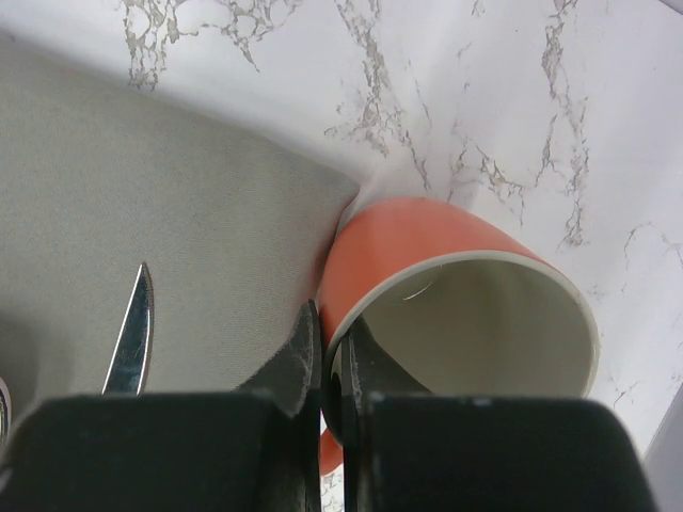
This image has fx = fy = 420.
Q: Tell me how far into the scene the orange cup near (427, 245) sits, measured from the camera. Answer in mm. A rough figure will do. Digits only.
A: 120
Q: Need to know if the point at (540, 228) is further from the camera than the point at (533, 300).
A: Yes
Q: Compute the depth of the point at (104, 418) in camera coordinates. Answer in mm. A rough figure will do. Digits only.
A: 33
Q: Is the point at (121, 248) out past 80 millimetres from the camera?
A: Yes
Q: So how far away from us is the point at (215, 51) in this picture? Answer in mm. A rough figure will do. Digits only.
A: 183
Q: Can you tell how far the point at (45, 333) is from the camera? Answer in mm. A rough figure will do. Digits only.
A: 189
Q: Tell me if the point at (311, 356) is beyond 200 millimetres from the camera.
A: No
